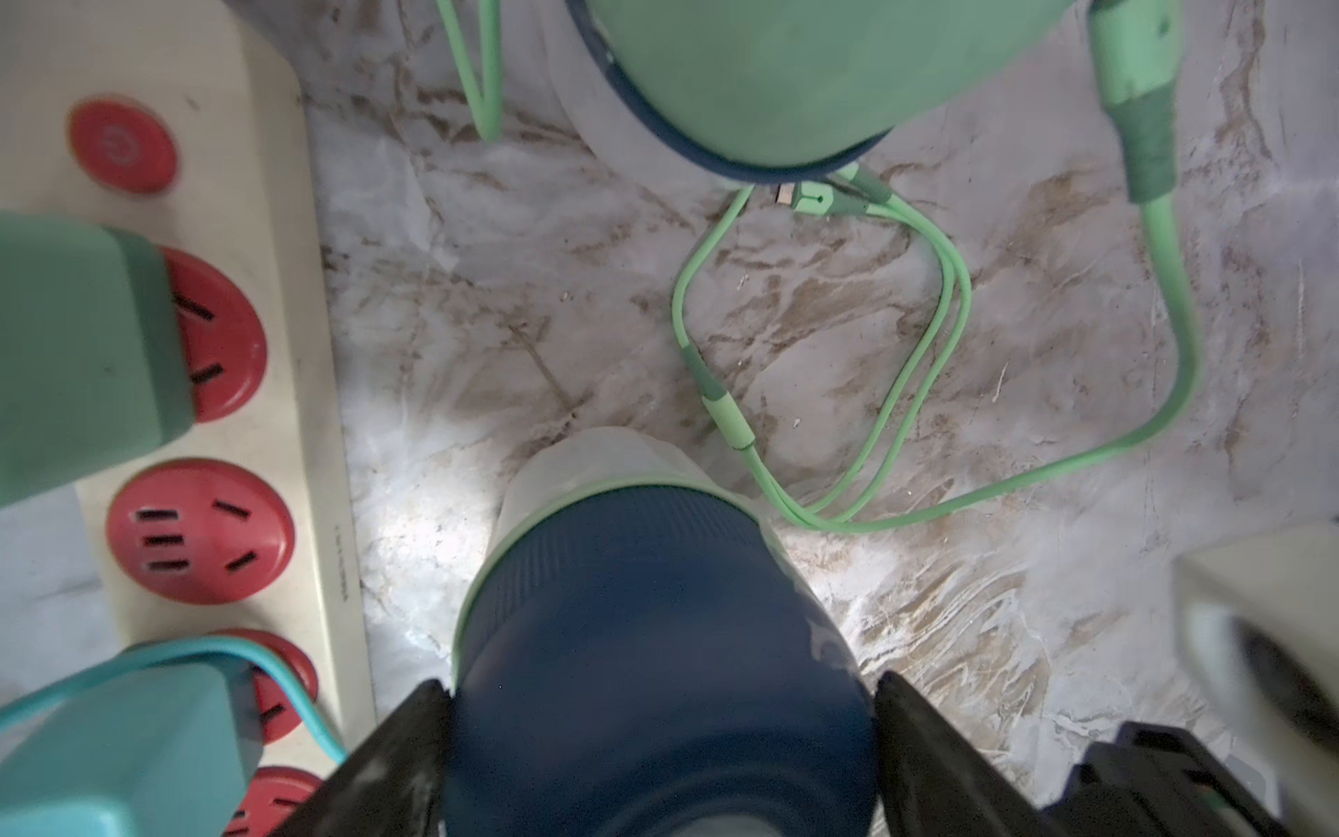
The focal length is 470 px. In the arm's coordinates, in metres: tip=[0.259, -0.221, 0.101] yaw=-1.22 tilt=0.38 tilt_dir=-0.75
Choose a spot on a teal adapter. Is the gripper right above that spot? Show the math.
Teal adapter: at (124, 754)
Spot straight below the gripper: (582, 507)
Offset right in the image ≈ -0.098 m
Offset up in the image ≈ -0.003 m
Image right, in the arm's axes = (cos(yaw), sin(yaw)) = (cos(-1.22), sin(-1.22)) = (0.344, -0.939)
Image up, in the arm's axes = (-sin(yaw), cos(yaw)) = (0.939, 0.344)
Move = offset right × image right + offset up × image up = -0.098 × (0.344, -0.939) + (-0.003) × (0.939, 0.344) = (-0.037, 0.091) m
New position = tip + move = (0.259, -0.221) + (-0.037, 0.091) = (0.222, -0.130) m
Length of the move = √((-0.037)² + 0.091²) = 0.098 m
Lined up (within 0.02 m)? 0.098 ≥ 0.02, so no
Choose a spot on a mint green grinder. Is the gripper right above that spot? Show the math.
Mint green grinder: at (761, 73)
Spot straight below the gripper: (582, 507)
Offset right in the image ≈ 0.014 m
Offset up in the image ≈ 0.102 m
Image right, in the arm's axes = (cos(yaw), sin(yaw)) = (cos(-1.22), sin(-1.22)) = (0.344, -0.939)
Image up, in the arm's axes = (-sin(yaw), cos(yaw)) = (0.939, 0.344)
Move = offset right × image right + offset up × image up = 0.014 × (0.344, -0.939) + 0.102 × (0.939, 0.344) = (0.101, 0.022) m
New position = tip + move = (0.259, -0.221) + (0.101, 0.022) = (0.360, -0.199) m
Length of the move = √(0.101² + 0.022²) = 0.103 m
Lined up (within 0.02 m)? 0.103 ≥ 0.02, so no
